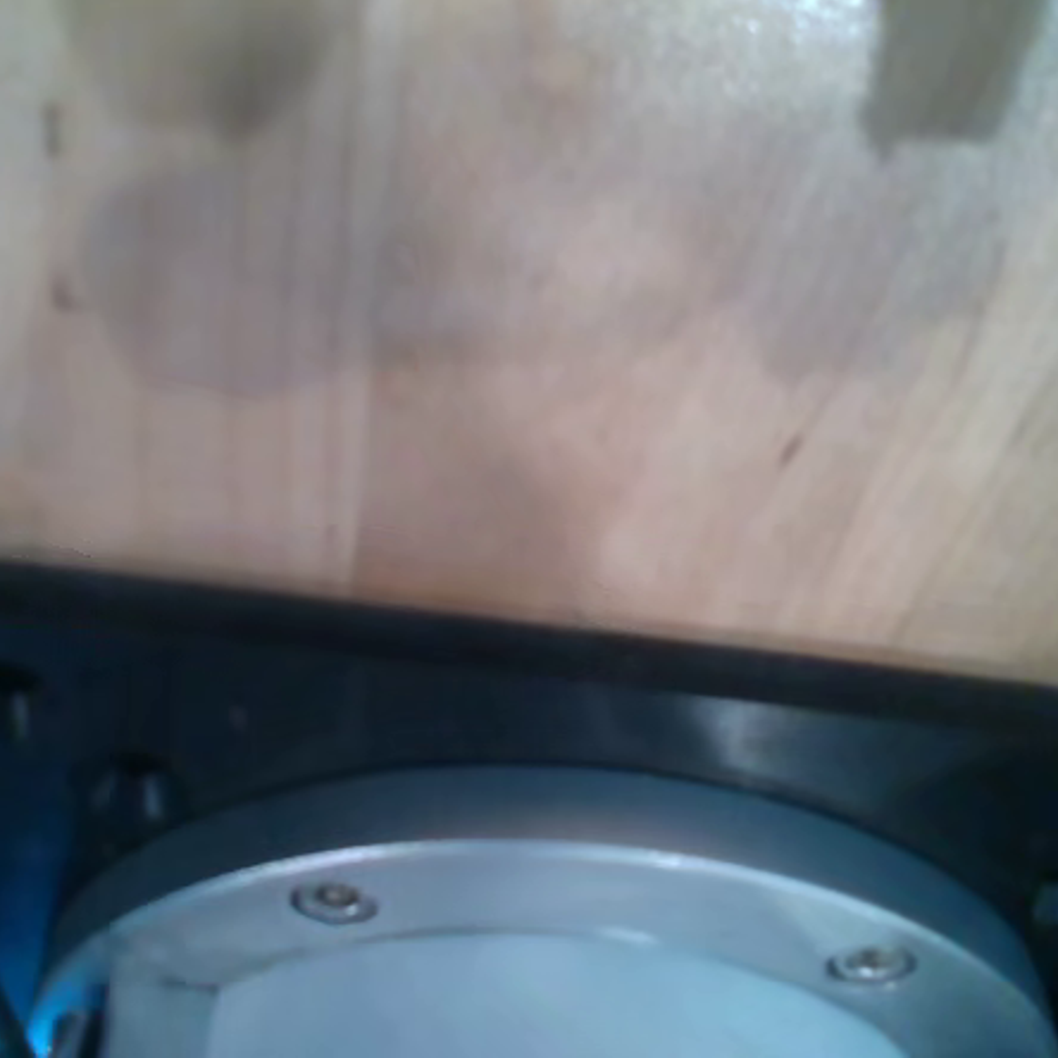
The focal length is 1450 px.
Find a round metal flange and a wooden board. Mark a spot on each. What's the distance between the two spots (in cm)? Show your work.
Round metal flange: pixel (492, 909), depth ≈ 14.1 cm
Wooden board: pixel (692, 272), depth ≈ 10.6 cm
Difference across the image ≈ 5.8 cm
Depth difference = 14.1 - 10.6 = 3.5 cm
Straight-line distance = sqrt(difference across the image^2 + depth difference^2) = sqrt(5.8^2 + 3.5^2) = 6.8 cm
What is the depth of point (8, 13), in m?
0.096
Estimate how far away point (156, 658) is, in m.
0.134
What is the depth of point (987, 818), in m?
0.142
